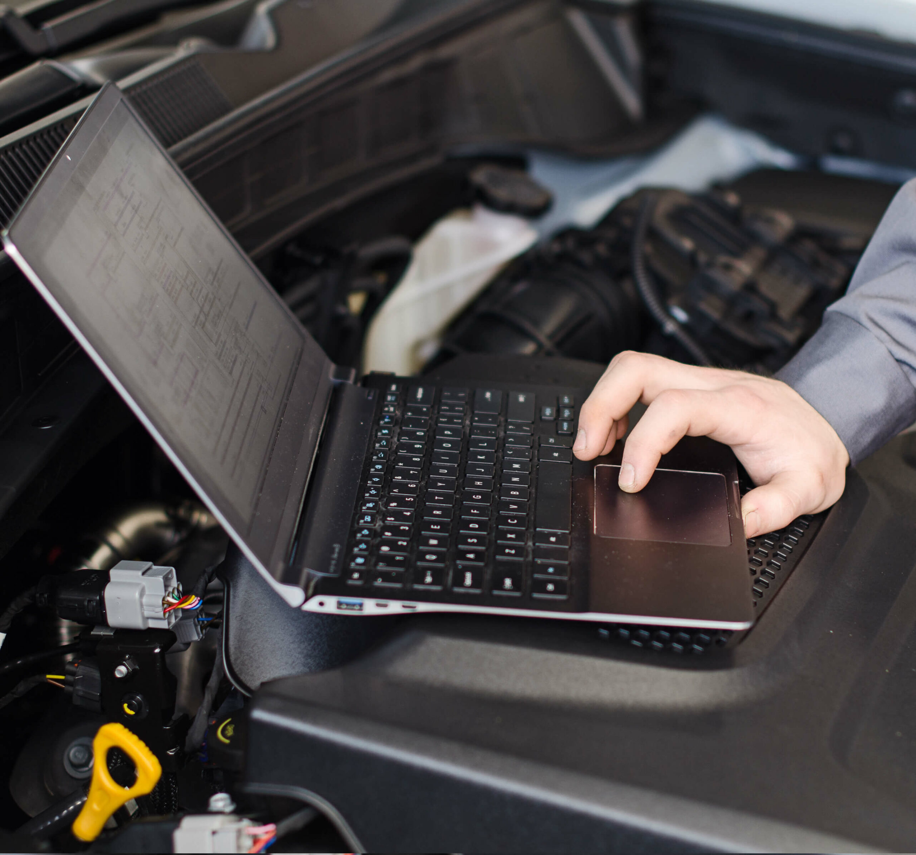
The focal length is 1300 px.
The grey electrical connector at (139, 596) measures 3.4 cm across.
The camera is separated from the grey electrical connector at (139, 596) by 59.9 cm.
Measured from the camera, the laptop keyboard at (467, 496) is 63.4 cm away.
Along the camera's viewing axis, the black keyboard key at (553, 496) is 63.8 cm out.
